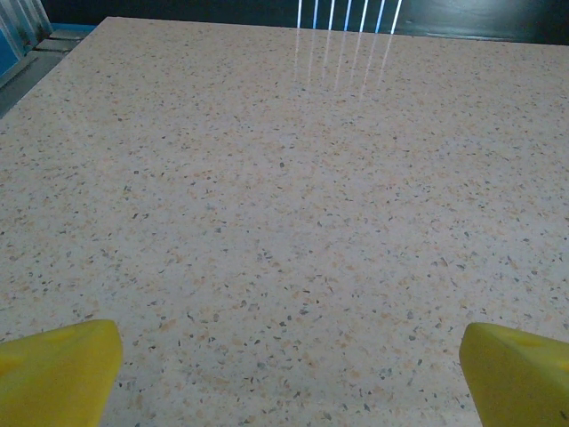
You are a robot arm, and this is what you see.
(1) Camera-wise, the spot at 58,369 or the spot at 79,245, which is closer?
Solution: The spot at 58,369.
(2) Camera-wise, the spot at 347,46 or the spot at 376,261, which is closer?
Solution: The spot at 376,261.
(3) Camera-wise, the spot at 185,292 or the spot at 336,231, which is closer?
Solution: The spot at 185,292.
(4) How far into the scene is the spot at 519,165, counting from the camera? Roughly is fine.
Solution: 25 centimeters.
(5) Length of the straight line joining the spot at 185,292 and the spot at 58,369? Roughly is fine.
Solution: 11 centimeters.
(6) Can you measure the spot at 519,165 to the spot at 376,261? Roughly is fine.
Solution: 15 centimeters.
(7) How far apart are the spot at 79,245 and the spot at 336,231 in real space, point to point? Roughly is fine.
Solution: 15 centimeters.
